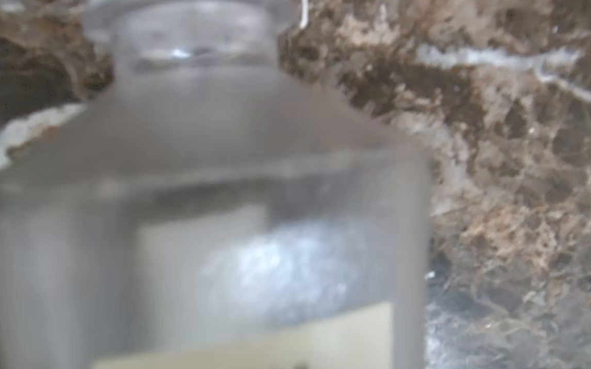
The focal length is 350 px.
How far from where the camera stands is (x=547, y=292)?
0.118 metres

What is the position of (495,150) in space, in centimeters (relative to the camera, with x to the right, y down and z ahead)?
(5.6, -0.8, 10.6)

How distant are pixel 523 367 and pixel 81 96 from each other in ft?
0.505

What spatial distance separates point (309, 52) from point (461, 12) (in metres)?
0.041

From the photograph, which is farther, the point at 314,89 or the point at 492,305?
the point at 492,305

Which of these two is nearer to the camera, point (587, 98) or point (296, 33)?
point (296, 33)

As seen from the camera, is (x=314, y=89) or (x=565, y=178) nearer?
(x=314, y=89)

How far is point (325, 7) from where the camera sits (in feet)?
0.296

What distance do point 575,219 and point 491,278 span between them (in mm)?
30

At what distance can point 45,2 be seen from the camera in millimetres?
76

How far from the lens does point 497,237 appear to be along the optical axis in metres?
0.111

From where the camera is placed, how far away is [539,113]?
0.108 meters

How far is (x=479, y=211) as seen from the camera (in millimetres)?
108

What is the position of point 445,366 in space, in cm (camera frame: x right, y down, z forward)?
(4.8, 5.5, 11.4)

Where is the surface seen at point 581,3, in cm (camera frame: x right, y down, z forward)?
(7.6, -4.5, 10.6)

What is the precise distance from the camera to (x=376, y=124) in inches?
3.83

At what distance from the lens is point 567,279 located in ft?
0.390

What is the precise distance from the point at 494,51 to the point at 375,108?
35mm

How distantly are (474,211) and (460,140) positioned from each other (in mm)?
20

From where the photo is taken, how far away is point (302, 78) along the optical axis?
91 mm

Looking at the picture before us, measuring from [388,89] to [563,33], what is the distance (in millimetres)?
51
